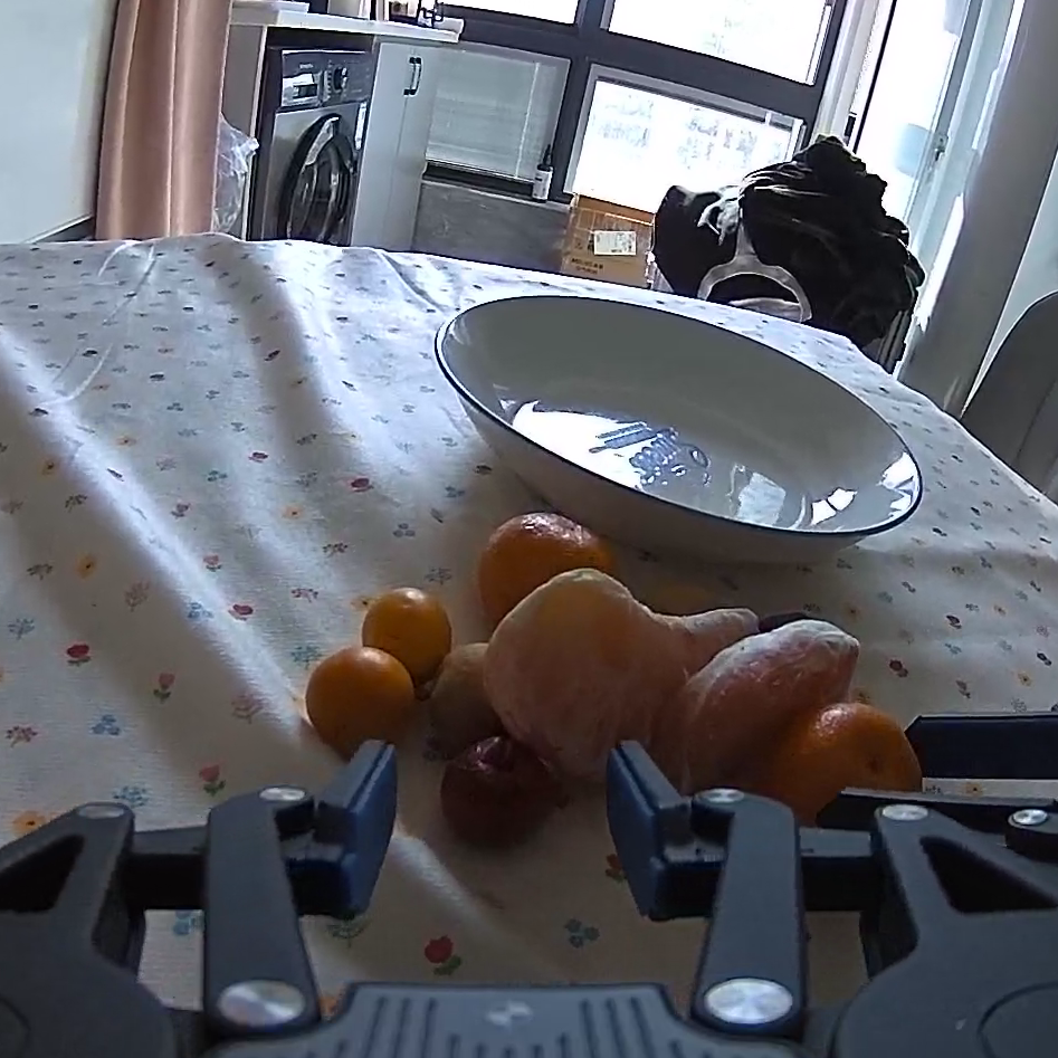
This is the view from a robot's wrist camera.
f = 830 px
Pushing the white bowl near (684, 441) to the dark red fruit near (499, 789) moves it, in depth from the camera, closer
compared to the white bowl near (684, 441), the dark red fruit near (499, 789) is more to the left in this shot.
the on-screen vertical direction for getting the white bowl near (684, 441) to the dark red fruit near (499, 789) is down
